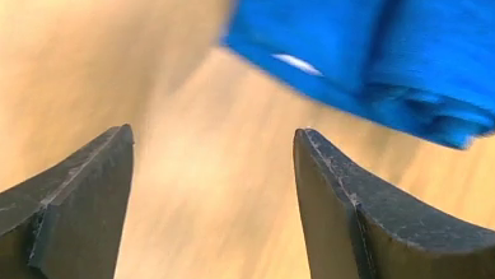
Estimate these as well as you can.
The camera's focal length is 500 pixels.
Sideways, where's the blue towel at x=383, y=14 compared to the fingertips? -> About 8.4 cm right, I think.
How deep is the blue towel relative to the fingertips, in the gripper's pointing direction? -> That'd be 10.6 cm.
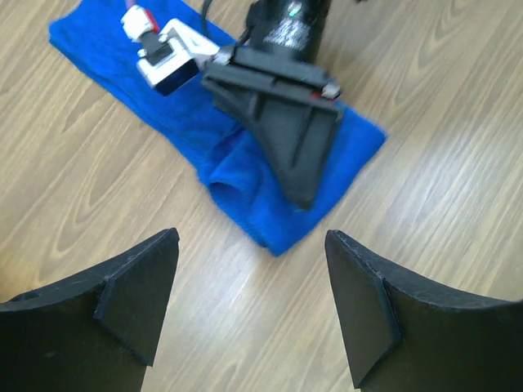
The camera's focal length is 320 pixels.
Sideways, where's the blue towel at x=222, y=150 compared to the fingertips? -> About 3.5 cm left, I think.
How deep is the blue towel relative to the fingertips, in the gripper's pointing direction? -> That'd be 16.0 cm.
